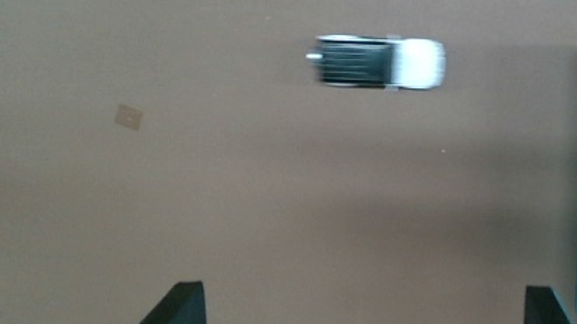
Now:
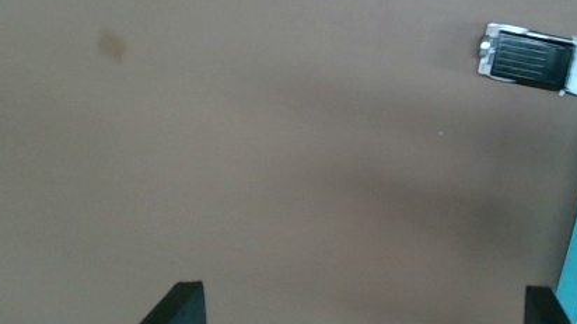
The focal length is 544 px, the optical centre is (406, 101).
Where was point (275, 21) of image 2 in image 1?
[274, 72]
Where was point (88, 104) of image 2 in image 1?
[112, 175]
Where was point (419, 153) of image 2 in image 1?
[426, 173]
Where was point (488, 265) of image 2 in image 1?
[507, 269]
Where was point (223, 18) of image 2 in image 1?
[227, 77]
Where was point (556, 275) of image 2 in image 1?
[574, 269]
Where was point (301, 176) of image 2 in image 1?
[319, 211]
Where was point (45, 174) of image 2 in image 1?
[79, 248]
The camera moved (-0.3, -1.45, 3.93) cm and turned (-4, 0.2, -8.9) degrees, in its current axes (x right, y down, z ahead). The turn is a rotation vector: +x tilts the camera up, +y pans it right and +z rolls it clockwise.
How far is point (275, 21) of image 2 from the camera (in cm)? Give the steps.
In image 1: (274, 72)
Lens distortion: small
Corrected for the turn = (274, 72) rotated by (4, -0.2, 8.9) degrees = (280, 13)
Parallax in y = 13 - 21 = -8 px, too small to triangulate
Estimated depth ~ 54.6 cm
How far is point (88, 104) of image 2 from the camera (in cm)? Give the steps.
In image 1: (112, 175)
Lens distortion: small
Corrected for the turn = (112, 175) rotated by (4, -0.2, 8.9) degrees = (106, 91)
Parallax in x = 106 - 88 = 18 px
Pixels from centre = 106 - 406 = -300 px
Depth = (focal length * move right - pixels from centre * move ahead) / parallax = (544 * (-0.3) - (-300) * 3.93) / 18 = (-163.2 - (-1179)) / 18 = 1015.8 / 18 = 56.4 cm
